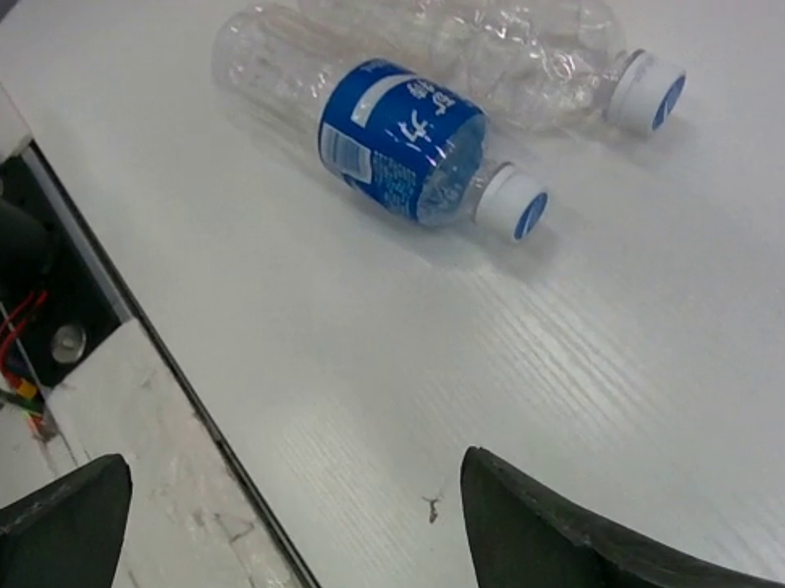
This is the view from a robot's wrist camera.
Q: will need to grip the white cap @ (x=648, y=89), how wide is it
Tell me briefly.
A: Just about 29 mm.
